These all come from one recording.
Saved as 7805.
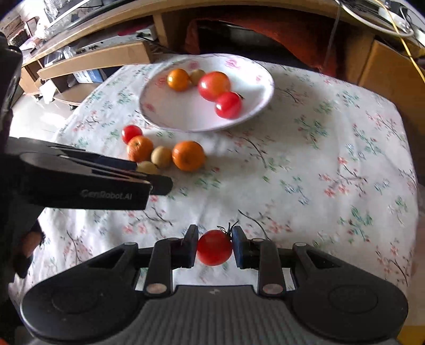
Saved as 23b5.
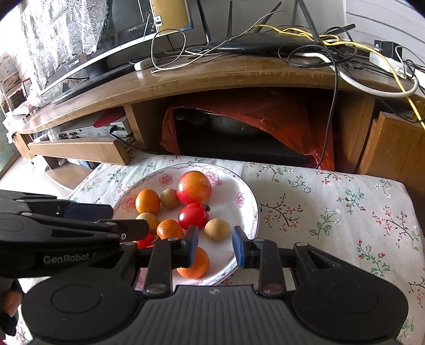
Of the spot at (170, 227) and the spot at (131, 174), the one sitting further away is the spot at (131, 174).
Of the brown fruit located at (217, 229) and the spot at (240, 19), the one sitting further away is the spot at (240, 19).
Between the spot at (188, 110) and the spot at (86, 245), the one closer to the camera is the spot at (86, 245).
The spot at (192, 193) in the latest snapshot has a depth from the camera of 22.9 centimeters.
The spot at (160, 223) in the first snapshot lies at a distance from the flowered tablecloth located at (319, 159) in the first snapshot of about 18.7 centimeters.
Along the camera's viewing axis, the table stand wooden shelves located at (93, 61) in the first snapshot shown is 37.9 centimeters out.
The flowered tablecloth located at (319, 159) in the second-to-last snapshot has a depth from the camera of 20.0 centimeters.
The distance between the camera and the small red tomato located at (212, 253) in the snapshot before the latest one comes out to 12.8 centimeters.
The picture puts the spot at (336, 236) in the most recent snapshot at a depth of 18.7 centimeters.
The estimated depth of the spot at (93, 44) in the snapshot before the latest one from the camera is 37.8 centimeters.
